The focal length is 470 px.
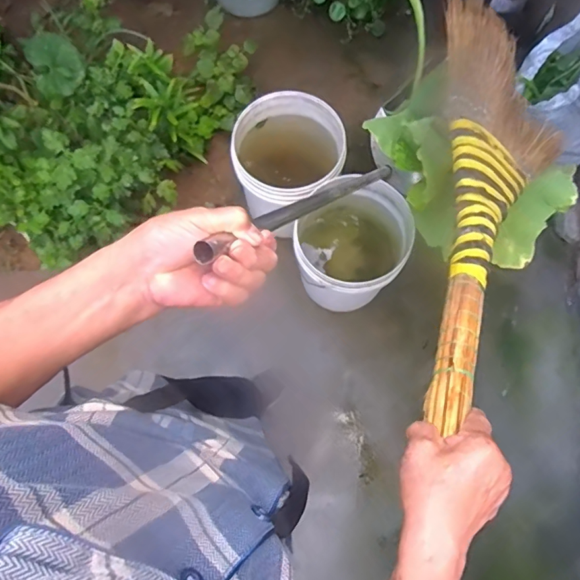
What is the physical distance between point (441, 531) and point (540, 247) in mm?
1302

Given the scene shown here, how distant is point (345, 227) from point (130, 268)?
111.6 centimetres

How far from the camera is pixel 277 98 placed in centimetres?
130.0

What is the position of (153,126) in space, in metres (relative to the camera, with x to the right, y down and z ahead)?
(-0.355, -0.423, 1.210)

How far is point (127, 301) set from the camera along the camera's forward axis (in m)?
0.367

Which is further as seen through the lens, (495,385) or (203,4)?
(203,4)

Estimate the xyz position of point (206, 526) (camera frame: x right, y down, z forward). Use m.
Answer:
(-0.052, 0.148, 0.292)

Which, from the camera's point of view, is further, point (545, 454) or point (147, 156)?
point (545, 454)

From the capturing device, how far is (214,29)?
1536mm

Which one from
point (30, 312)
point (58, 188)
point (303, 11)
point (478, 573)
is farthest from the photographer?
point (303, 11)

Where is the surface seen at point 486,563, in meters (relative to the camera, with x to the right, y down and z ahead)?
(0.608, 0.845, 1.444)

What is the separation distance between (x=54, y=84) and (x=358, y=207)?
0.883m

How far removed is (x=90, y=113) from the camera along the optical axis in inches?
48.71

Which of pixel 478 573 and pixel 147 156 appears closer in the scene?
pixel 147 156

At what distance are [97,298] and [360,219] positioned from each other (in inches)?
44.58

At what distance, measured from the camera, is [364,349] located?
1.553 metres

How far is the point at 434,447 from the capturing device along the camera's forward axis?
391mm

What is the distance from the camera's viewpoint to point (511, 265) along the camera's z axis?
0.738 meters

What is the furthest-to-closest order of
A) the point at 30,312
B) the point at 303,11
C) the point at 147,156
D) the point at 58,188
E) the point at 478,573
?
the point at 303,11, the point at 478,573, the point at 147,156, the point at 58,188, the point at 30,312

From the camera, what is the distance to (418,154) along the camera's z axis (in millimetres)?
755

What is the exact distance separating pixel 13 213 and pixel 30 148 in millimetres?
252

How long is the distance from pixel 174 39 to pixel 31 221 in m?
1.045

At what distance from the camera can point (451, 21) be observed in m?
0.717
